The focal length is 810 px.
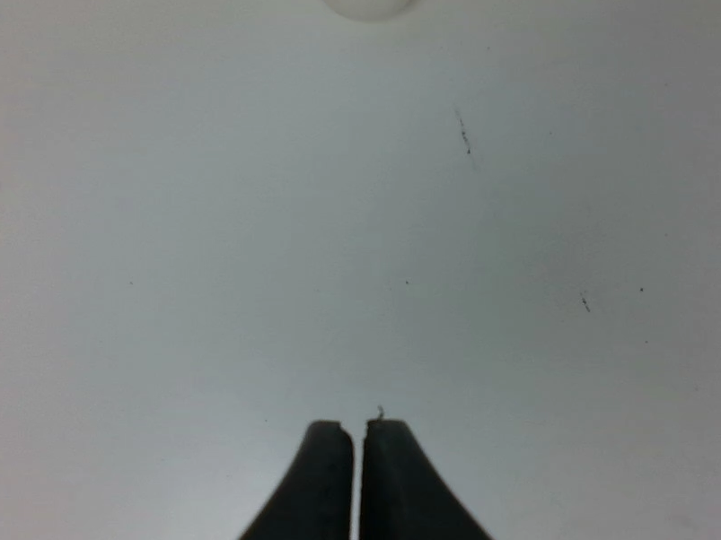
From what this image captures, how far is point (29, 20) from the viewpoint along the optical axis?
29.8cm

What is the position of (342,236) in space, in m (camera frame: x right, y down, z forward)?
(-0.006, -0.012, 0.283)

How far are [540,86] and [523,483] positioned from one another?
13.6cm

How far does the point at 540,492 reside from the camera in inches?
10.62

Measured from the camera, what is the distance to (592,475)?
0.27 m

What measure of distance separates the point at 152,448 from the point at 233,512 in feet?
0.12

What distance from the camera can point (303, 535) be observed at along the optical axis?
0.08 m

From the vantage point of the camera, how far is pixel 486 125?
0.29m

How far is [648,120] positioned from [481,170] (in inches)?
2.34

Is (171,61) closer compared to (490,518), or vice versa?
(490,518)

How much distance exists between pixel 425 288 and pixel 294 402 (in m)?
0.06

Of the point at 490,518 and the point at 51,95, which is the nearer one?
the point at 490,518

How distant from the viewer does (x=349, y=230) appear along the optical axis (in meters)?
0.28

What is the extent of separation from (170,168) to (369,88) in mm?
77

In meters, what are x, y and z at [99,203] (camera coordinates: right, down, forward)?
(-0.093, -0.024, 0.288)

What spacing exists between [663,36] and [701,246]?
75mm

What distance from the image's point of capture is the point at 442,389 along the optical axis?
0.28 m

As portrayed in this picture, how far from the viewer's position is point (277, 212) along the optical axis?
285 mm

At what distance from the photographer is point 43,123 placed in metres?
0.29

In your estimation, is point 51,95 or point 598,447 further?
point 51,95

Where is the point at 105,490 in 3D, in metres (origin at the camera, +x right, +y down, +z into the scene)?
(-0.087, 0.076, 0.275)
